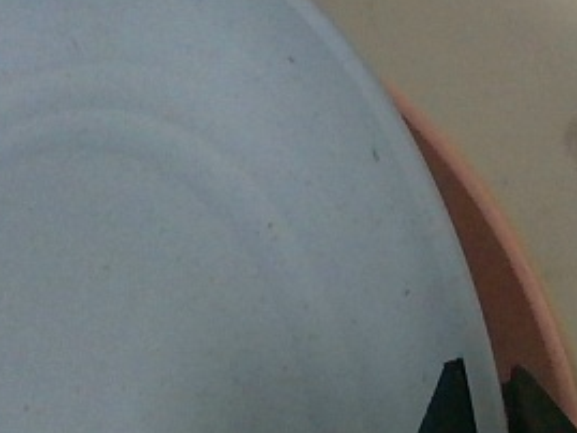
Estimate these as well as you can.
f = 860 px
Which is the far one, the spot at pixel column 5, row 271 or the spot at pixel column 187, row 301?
spot at pixel column 5, row 271
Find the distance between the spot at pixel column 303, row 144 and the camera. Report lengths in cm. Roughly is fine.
13
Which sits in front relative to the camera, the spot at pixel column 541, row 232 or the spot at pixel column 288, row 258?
spot at pixel column 288, row 258
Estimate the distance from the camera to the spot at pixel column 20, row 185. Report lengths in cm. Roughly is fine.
17
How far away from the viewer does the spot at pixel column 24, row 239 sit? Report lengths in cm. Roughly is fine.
17
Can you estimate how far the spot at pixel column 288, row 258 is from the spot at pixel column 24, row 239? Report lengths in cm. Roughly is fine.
6
